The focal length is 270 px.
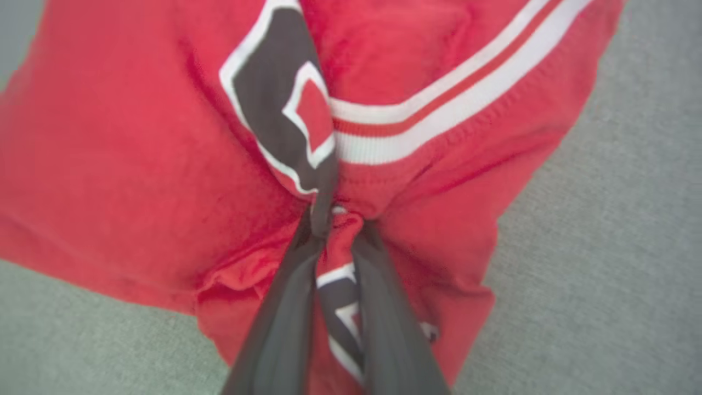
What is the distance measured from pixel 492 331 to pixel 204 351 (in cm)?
13.3

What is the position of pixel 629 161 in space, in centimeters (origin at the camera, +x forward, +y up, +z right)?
(12.0, 1.4, 13.2)

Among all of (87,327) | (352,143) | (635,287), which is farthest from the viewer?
(87,327)

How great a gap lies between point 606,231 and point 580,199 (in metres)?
0.02

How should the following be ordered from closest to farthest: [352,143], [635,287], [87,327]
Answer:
[352,143] < [635,287] < [87,327]

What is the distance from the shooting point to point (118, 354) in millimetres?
133

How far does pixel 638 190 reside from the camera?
0.384 ft

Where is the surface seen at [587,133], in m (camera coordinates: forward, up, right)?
(0.123, 0.027, 0.114)

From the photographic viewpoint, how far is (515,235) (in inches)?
4.65

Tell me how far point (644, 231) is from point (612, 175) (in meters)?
0.03

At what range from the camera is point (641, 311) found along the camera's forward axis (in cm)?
10.9

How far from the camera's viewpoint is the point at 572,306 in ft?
0.37

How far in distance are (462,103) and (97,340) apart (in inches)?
8.24

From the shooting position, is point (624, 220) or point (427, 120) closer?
point (427, 120)

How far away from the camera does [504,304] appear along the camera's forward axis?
0.11 metres

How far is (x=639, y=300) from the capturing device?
110 millimetres

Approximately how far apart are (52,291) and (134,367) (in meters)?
0.07

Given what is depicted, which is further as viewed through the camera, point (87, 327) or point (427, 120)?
point (87, 327)

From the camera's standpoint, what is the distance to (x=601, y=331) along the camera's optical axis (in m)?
0.11

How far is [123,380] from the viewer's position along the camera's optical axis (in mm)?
133

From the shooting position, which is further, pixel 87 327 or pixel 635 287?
pixel 87 327

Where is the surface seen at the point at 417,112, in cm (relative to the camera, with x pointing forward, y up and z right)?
(9.3, 2.7, 2.4)

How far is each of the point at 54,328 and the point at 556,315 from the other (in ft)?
0.84
